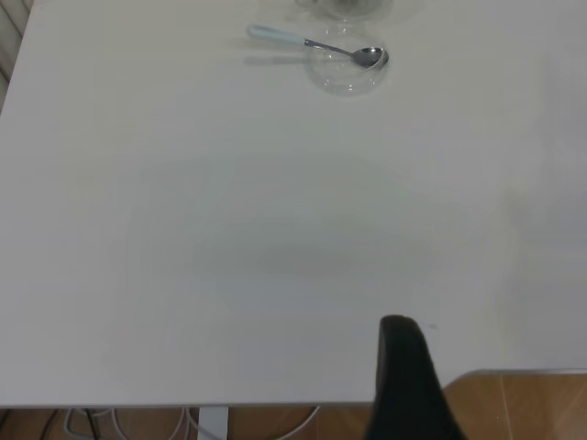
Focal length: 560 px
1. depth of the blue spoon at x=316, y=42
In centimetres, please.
60.4
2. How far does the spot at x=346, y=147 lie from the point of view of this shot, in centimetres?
54.7
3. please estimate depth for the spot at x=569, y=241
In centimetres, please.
49.8
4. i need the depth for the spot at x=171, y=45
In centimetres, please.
60.7
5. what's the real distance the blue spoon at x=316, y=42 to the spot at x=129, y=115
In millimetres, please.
211
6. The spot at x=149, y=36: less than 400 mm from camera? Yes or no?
no
